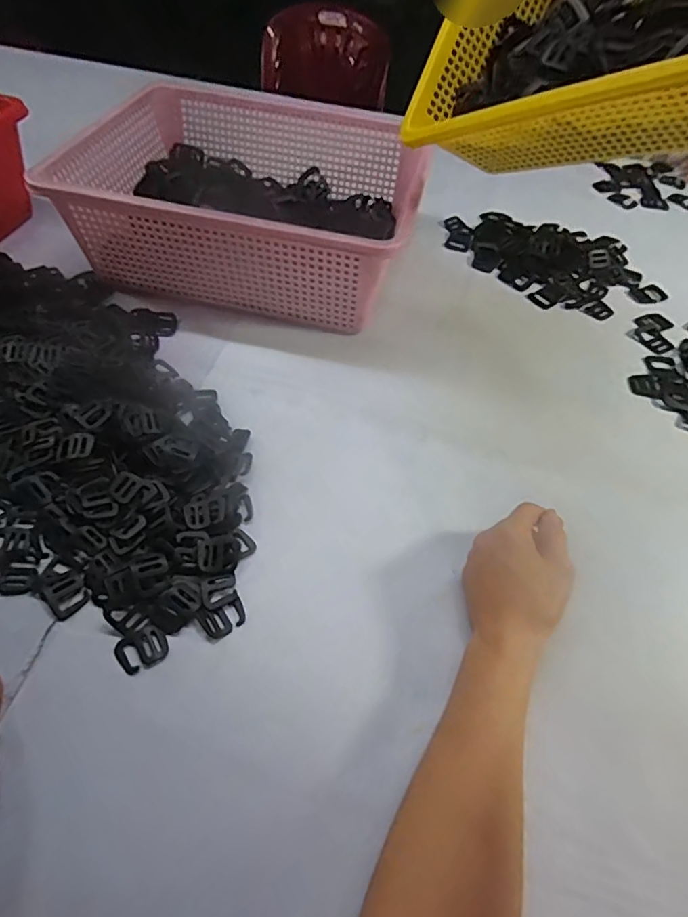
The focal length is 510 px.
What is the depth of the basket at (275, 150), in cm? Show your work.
Opposite edges: (29, 169), (403, 246)
True size ≈ 46.0 cm
Apparent size = √((403 − 29)² + (246 − 169)²) = 382 px
Distance = focal length × true size / apparent size = 510 × 46.0 / 382 = 61.4 cm
